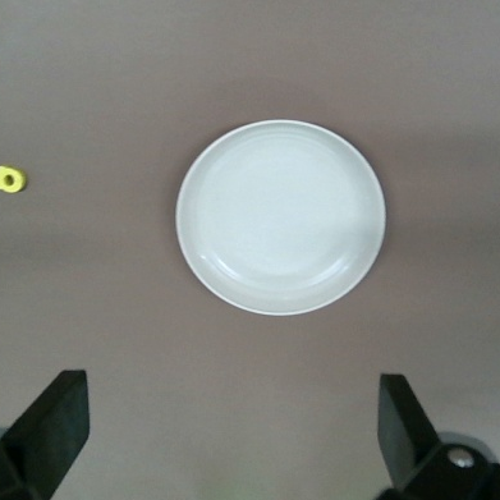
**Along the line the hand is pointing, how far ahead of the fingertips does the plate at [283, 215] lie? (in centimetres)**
33.1 centimetres

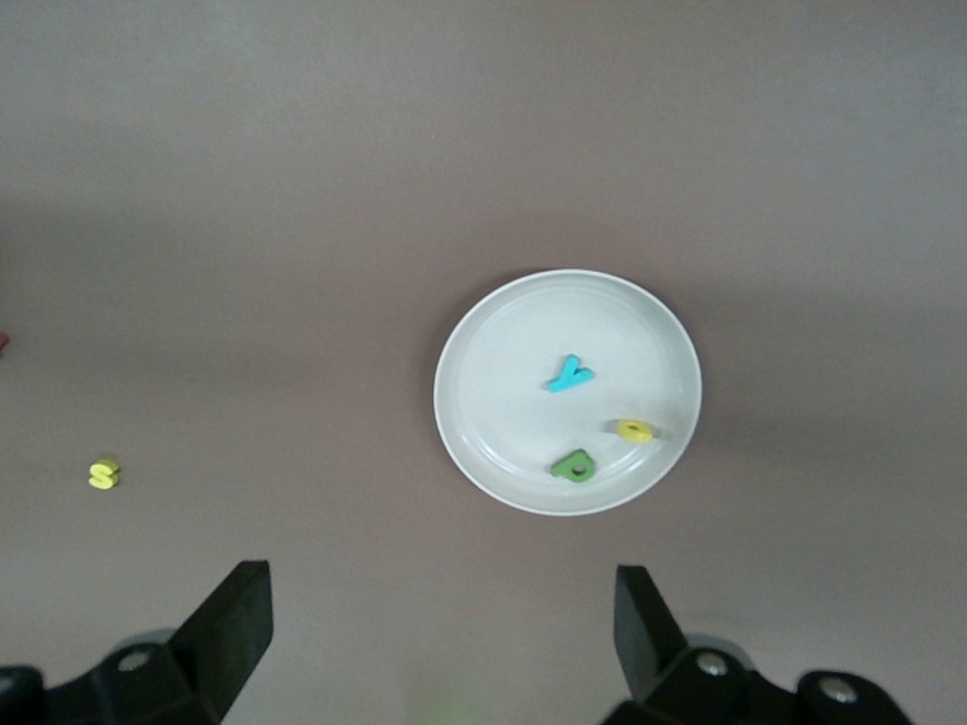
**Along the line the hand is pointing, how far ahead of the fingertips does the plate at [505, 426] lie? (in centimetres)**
30.1 centimetres

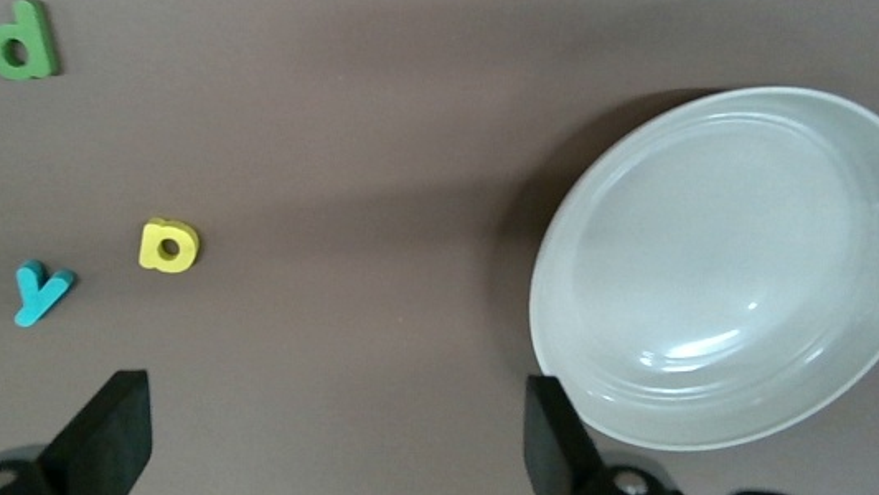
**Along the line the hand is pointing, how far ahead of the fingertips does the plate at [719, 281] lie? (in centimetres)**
16.0 centimetres

